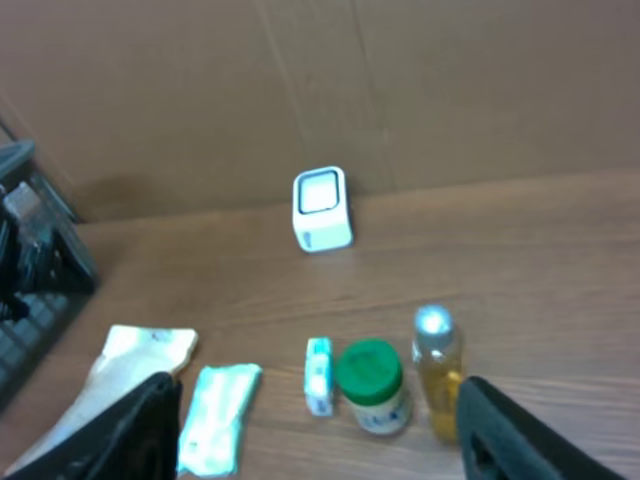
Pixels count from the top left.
In camera coordinates, the green-lidded jar at pixel x=370, y=374 has a depth of 42 cm.
In camera coordinates, the yellow bottle has a depth of 35 cm.
In the photo, the yellow bottle is found to the right of the gripper.
For alignment with the green-lidded jar at pixel x=370, y=374, the direction of travel is right.
